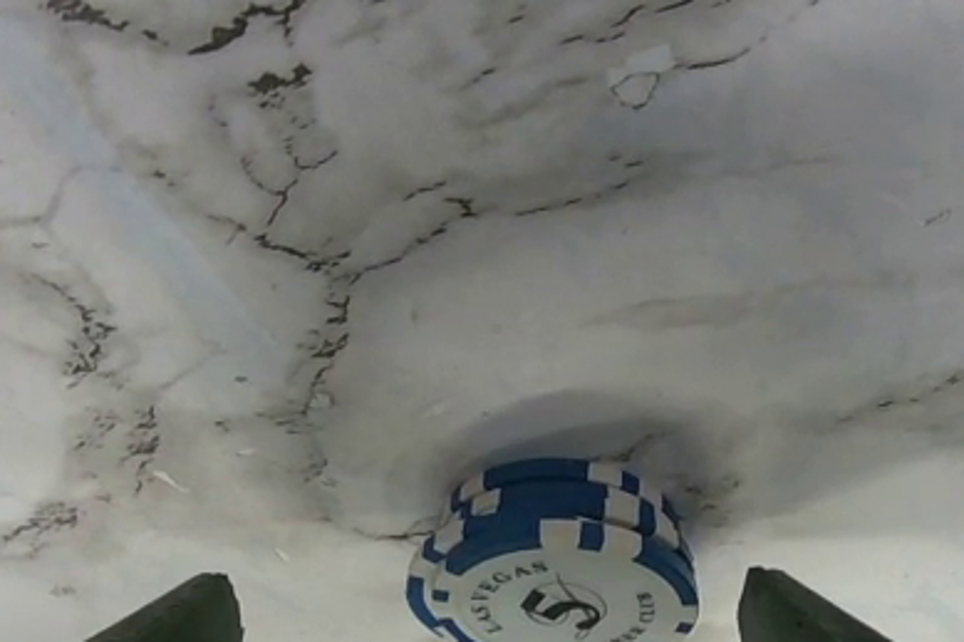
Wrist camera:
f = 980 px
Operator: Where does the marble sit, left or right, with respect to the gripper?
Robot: In the photo, the marble is found to the left of the gripper.
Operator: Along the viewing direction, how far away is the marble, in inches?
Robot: The marble has a depth from the camera of 4.6 inches.
